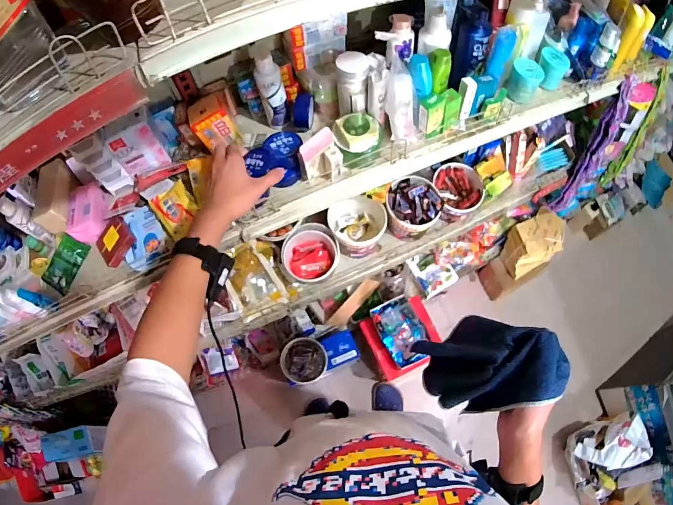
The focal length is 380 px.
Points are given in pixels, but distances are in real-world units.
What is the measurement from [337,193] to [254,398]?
3.275 feet

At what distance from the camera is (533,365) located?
0.38 meters

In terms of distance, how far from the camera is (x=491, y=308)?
163.6cm

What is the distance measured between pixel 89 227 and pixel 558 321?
189.8cm

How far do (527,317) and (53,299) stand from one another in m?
1.82

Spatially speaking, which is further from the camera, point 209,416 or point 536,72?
point 209,416

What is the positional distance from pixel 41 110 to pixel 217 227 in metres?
0.28

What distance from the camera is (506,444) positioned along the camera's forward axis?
38.0cm

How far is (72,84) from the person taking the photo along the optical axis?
0.905 feet

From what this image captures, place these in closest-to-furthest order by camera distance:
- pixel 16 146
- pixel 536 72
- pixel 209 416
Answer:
pixel 16 146 < pixel 536 72 < pixel 209 416

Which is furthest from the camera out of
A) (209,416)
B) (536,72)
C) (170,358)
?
(209,416)

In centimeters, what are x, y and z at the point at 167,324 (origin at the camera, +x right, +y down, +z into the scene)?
(-20.3, 8.8, 41.9)

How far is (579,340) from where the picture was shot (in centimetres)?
157.2

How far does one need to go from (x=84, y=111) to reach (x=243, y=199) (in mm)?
276

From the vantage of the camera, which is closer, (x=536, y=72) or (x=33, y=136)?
(x=33, y=136)

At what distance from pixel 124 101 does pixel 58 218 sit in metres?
0.44

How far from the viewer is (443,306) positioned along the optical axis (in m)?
1.64

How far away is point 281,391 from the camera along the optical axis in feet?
4.91

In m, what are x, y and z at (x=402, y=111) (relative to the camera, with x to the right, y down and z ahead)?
(0.112, -0.233, 0.593)

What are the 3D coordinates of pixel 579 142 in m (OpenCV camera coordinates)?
(0.907, -0.394, 1.146)

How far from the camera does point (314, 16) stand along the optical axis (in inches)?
12.30

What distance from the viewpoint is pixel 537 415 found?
35.5 centimetres

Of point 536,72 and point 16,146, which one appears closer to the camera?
point 16,146
